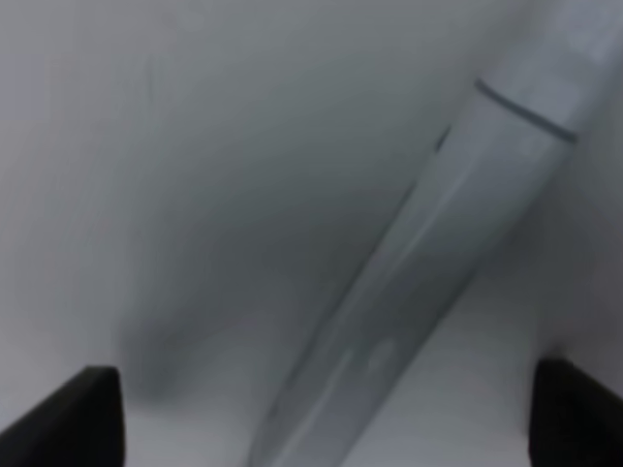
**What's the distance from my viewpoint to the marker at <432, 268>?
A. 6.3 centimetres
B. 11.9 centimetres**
B. 11.9 centimetres

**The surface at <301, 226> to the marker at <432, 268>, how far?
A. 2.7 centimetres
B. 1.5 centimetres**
A. 2.7 centimetres

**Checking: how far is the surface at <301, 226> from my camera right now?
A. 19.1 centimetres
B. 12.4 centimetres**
B. 12.4 centimetres

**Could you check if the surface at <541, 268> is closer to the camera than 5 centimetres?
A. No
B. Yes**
A. No

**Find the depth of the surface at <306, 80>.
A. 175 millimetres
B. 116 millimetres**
B. 116 millimetres

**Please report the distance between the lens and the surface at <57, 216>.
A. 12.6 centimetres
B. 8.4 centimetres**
A. 12.6 centimetres

